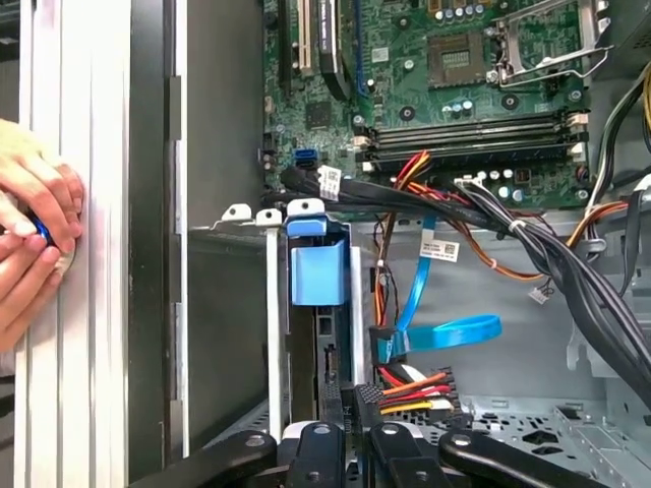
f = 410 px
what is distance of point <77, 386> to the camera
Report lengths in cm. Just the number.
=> 39.9
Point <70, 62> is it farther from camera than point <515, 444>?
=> Yes.
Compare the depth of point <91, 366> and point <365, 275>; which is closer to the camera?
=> point <365, 275>
